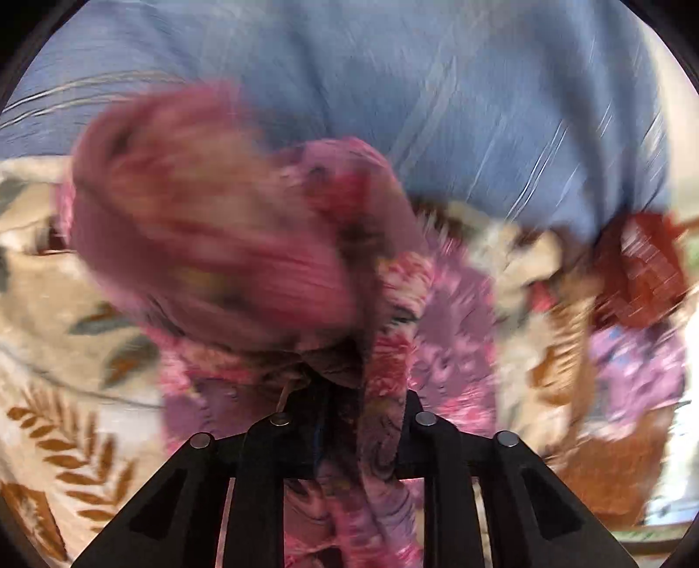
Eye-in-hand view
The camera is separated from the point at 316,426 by 7.6 centimetres.
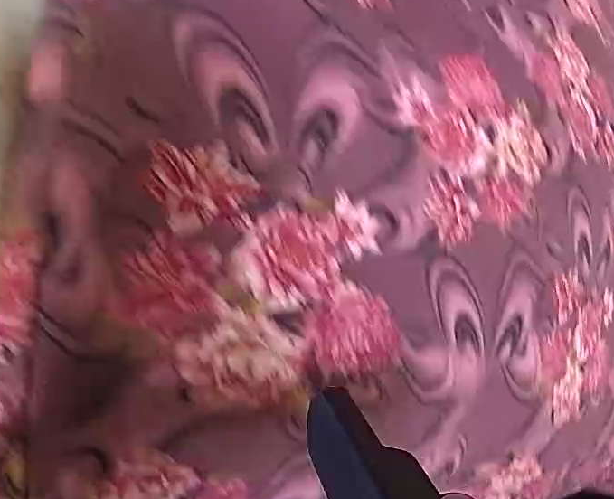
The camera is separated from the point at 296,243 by 13.2 centimetres.
